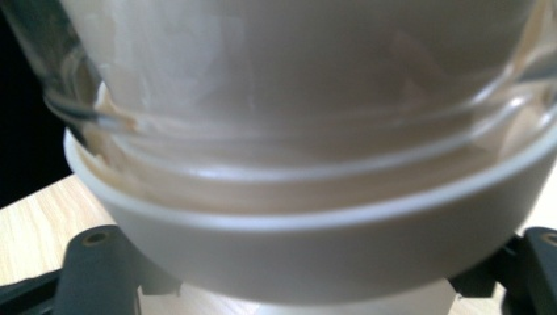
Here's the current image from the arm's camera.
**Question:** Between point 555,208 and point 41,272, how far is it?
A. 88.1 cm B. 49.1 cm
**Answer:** B

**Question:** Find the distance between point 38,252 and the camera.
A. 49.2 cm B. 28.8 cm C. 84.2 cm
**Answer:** B

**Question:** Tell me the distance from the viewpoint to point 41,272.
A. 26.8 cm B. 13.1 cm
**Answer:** A

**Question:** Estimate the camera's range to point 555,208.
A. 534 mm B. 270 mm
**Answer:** B

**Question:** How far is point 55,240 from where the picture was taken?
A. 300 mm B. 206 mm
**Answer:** A

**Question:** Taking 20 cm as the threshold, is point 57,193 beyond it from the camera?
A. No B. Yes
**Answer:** B

